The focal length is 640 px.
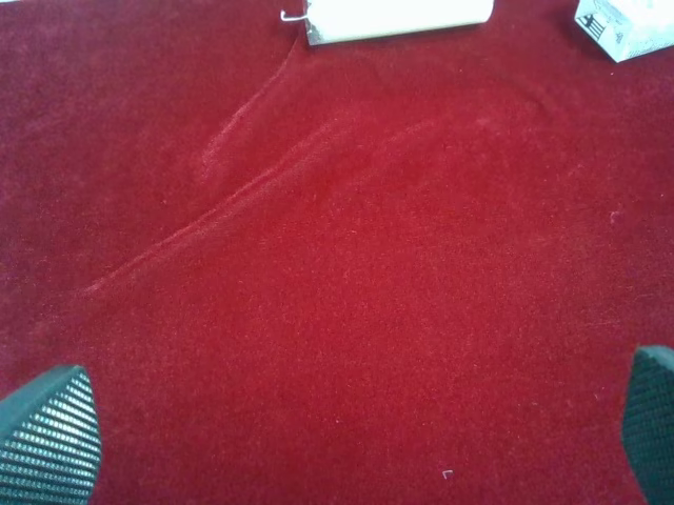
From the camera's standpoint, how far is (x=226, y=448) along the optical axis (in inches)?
14.05

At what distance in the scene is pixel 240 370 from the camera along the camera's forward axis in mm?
383

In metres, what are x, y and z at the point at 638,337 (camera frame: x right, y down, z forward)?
(0.182, 0.051, 0.396)

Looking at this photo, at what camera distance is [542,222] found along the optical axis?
0.45m

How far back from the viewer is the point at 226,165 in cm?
47.4

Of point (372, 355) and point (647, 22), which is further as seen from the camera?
point (647, 22)

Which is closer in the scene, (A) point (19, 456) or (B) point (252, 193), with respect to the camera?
(A) point (19, 456)

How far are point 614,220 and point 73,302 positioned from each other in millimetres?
363

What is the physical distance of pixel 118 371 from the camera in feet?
1.25

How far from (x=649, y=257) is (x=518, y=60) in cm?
20.6

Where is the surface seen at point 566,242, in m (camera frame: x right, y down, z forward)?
(0.152, -0.008, 0.435)

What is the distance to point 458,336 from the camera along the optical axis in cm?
39.6

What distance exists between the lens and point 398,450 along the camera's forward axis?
356mm

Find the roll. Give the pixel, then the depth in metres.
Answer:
(400, 16), 0.541 metres

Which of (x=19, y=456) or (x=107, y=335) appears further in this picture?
(x=107, y=335)

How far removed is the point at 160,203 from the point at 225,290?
0.09 m

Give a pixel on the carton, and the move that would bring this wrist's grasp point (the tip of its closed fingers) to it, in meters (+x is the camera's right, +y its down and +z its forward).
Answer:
[628,26], offset (0.225, -0.209, 0.396)

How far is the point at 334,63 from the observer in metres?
0.54

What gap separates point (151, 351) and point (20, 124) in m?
0.23
